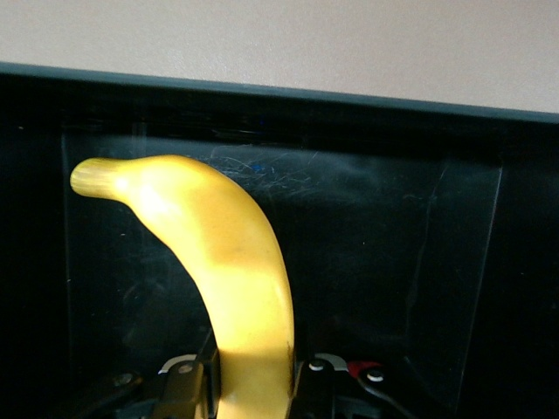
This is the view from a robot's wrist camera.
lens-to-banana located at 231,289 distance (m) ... 0.13
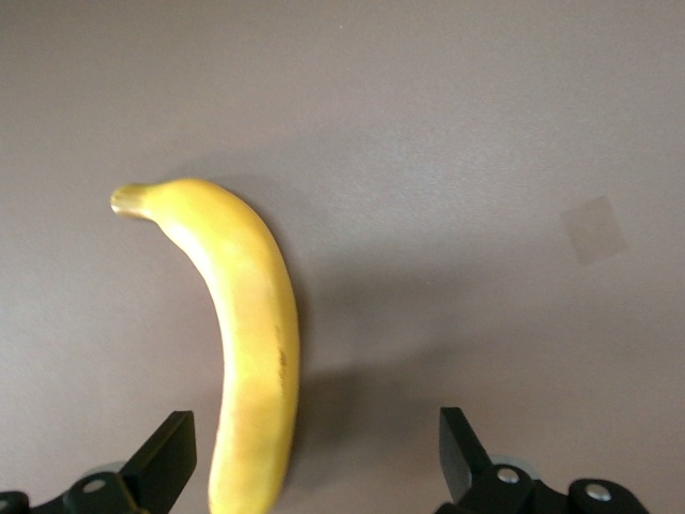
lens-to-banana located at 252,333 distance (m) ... 0.20
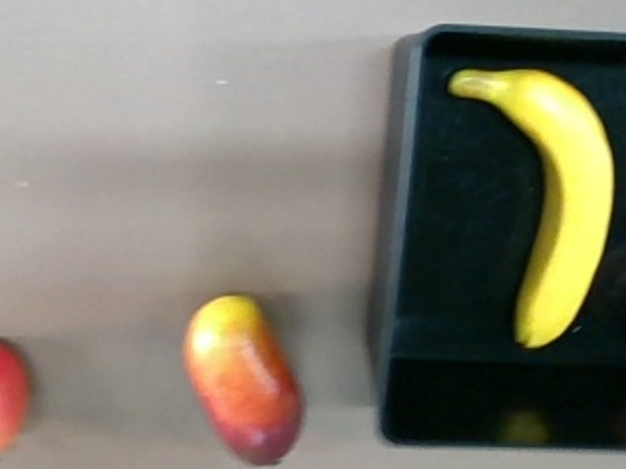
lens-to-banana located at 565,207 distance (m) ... 0.51
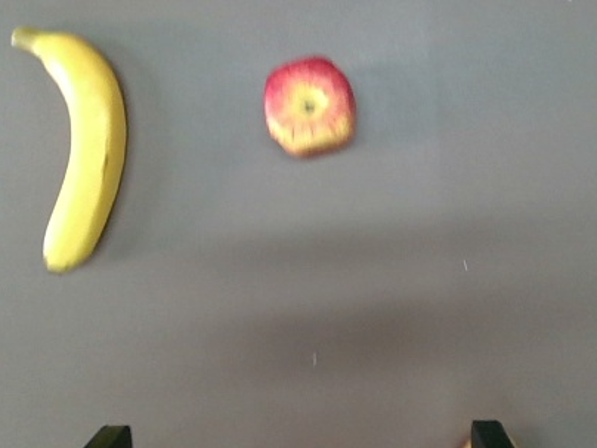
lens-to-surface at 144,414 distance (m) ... 0.50
